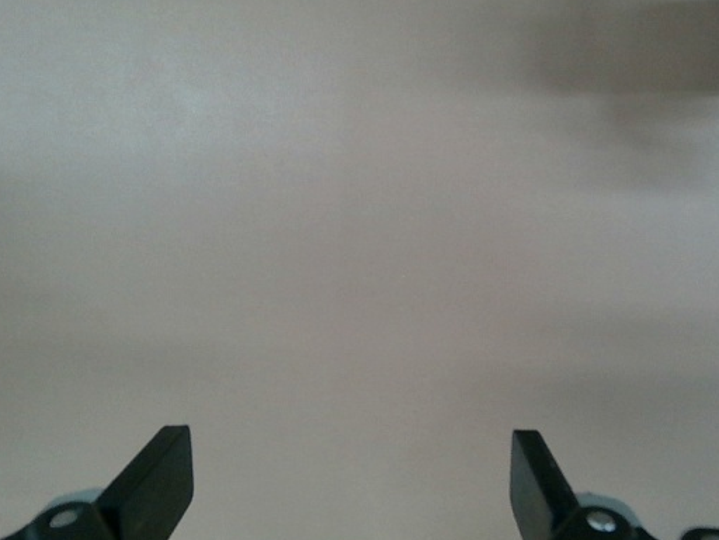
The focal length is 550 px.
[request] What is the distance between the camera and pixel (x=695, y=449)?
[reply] Roughly 596 millimeters.
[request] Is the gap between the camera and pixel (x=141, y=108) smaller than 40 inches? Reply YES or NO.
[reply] YES.
